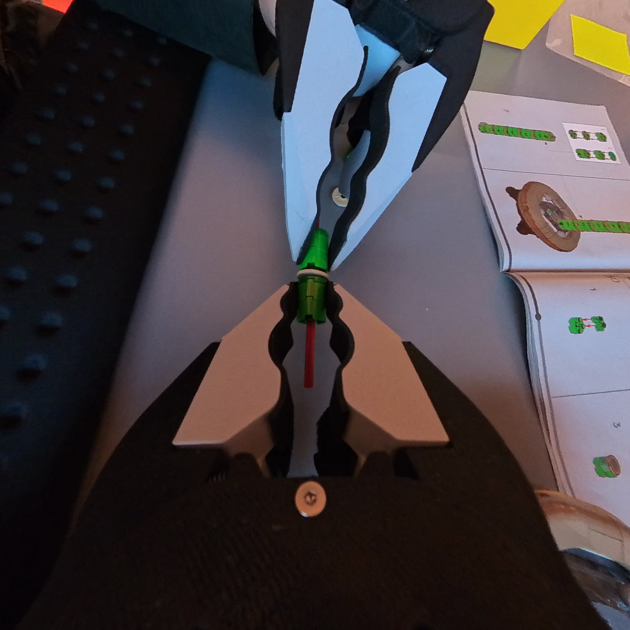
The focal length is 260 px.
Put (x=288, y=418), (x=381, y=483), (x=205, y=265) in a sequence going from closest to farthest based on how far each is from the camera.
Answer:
(x=381, y=483)
(x=288, y=418)
(x=205, y=265)

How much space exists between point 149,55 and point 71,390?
0.766 feet

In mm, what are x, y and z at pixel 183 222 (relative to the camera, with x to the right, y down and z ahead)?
(-90, -63, 181)

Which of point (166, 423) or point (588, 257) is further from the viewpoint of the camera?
point (588, 257)

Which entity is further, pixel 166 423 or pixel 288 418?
pixel 288 418

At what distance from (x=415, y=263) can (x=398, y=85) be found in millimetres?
110

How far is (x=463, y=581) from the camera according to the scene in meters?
0.041

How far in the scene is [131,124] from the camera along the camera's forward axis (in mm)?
174

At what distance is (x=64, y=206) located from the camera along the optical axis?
0.496 ft

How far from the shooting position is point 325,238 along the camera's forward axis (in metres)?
0.144

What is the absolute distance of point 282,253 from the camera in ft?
0.610

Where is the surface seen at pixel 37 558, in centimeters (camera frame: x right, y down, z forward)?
(-12.3, 10.8, 11.7)

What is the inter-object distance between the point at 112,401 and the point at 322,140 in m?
0.174

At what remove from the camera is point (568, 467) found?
173 mm

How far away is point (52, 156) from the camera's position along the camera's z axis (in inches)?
6.23

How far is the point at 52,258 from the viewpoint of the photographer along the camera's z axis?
0.142m

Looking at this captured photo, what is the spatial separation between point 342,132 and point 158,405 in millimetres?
246
